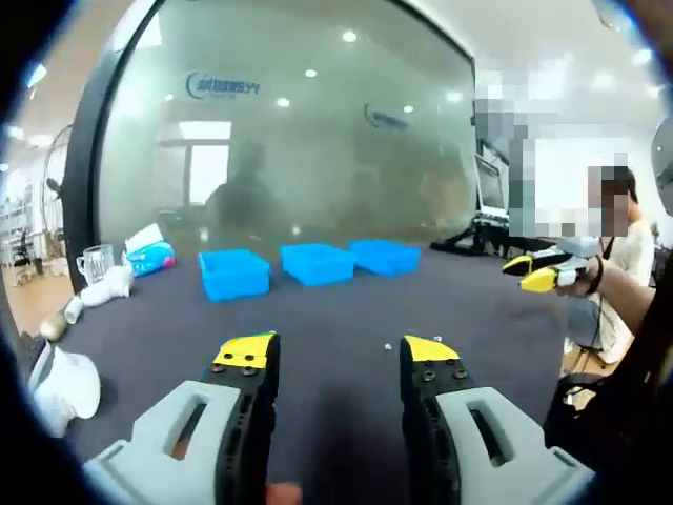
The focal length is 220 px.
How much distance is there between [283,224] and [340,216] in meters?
0.203

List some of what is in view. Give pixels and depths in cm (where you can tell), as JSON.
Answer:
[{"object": "person", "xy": [621, 263]}, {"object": "tissue pack", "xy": [154, 257], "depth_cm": 38.4}, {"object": "clear cup", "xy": [95, 263]}, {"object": "frosted glass wall", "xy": [315, 136]}]

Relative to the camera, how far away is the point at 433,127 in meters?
0.955

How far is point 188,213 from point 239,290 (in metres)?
0.345

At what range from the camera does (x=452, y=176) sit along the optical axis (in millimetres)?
1093

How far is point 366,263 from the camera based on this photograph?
54.3 centimetres

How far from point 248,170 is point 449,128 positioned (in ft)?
3.495

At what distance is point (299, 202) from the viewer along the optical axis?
67.9 cm

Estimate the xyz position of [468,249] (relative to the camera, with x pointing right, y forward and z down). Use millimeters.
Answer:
(446, 713, 21)

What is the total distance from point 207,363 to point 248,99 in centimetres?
67.3

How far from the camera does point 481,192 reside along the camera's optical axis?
0.747m

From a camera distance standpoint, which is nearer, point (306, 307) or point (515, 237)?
point (306, 307)

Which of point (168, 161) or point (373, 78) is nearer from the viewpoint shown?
point (168, 161)

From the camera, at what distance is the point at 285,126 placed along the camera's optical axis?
60.7cm

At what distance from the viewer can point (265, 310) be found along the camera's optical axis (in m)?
0.309

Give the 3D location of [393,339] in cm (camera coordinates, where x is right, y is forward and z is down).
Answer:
(6.0, 24.8, 11.5)

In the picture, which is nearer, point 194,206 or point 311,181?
point 194,206

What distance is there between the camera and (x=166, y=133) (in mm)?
418
